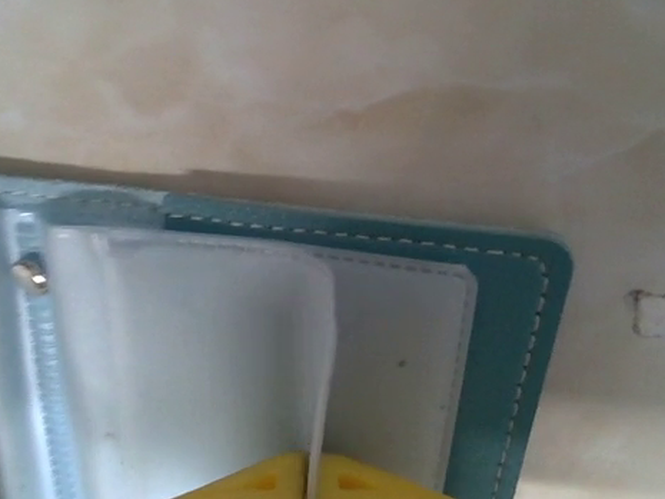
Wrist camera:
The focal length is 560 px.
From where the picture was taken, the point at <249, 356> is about 88 millimetres away.
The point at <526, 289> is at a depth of 82 millimetres.
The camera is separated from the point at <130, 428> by 94 millimetres.
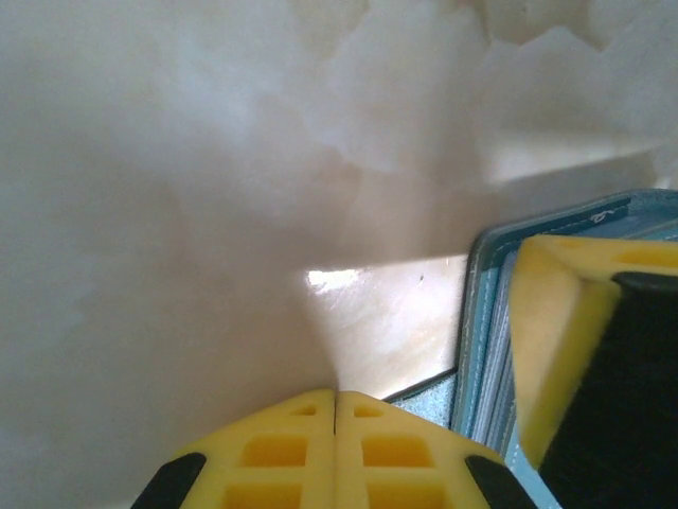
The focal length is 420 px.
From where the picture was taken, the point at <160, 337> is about 67 millimetres away.
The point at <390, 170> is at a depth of 76 millimetres.
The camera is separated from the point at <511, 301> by 89 millimetres.
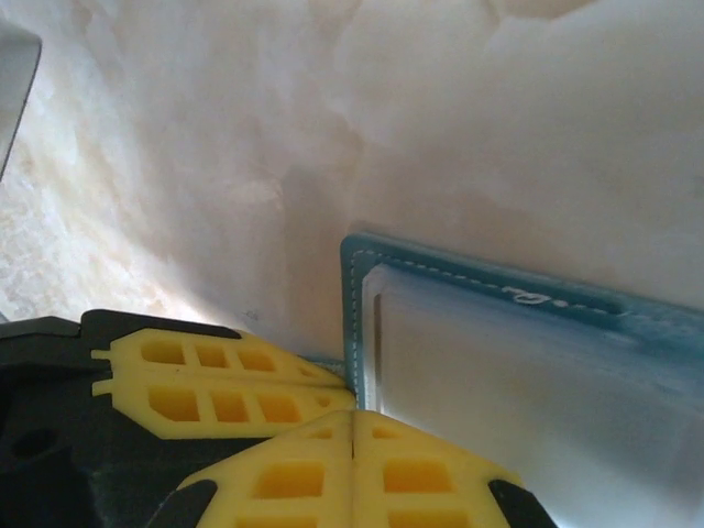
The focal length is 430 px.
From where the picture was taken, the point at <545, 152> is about 70 millimetres away.
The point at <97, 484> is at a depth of 67 millimetres.
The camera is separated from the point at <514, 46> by 67 millimetres.
